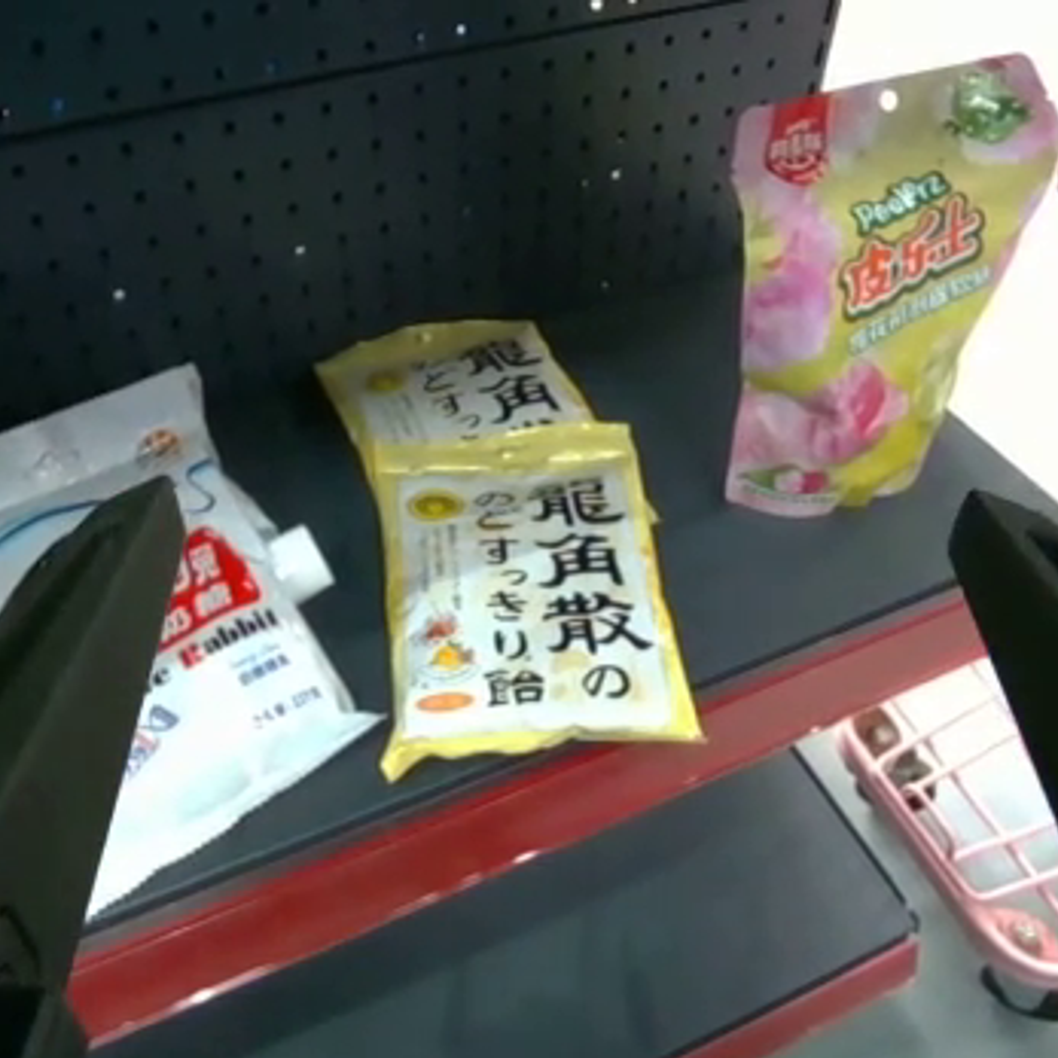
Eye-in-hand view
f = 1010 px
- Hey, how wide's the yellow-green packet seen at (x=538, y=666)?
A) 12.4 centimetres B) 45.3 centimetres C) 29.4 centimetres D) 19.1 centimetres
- A)
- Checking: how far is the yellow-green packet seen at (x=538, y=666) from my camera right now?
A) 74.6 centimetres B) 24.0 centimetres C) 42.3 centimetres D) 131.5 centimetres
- C)
